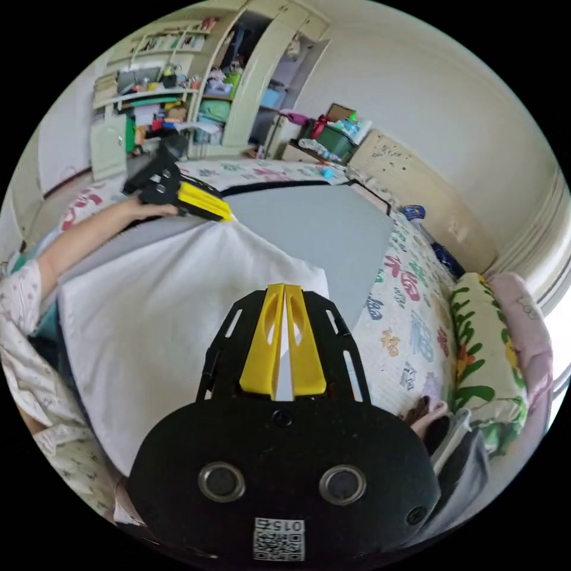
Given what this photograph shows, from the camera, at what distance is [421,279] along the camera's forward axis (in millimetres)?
817

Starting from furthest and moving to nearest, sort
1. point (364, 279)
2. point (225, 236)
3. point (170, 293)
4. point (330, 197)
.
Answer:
point (330, 197)
point (364, 279)
point (225, 236)
point (170, 293)

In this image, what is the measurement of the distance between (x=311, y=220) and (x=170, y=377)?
64.9cm

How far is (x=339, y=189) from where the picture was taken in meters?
1.149

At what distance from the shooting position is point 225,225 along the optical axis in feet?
1.319

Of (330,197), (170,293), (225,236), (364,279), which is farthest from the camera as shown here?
(330,197)

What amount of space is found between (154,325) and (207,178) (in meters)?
0.661

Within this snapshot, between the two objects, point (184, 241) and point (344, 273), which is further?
point (344, 273)

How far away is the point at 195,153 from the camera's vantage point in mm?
1973

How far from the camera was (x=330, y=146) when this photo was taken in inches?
69.38

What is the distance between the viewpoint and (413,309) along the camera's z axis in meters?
0.595

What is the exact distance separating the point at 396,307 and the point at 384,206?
1.447 metres

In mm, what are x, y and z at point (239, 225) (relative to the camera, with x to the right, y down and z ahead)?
(-124, -173, 424)

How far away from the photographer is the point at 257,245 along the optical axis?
0.403m

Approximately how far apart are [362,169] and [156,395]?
2.889 m

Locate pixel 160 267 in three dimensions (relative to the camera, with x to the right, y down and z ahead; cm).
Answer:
(-25.3, -4.4, 28.5)

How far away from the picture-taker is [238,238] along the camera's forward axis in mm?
395

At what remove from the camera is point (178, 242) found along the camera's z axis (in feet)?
1.086

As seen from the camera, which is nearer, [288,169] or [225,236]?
[225,236]

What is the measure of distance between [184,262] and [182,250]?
0.111 ft

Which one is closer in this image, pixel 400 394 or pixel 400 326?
pixel 400 394

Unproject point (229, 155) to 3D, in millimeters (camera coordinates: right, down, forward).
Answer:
(-1039, -2452, 2411)

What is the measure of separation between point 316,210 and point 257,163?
2.064ft
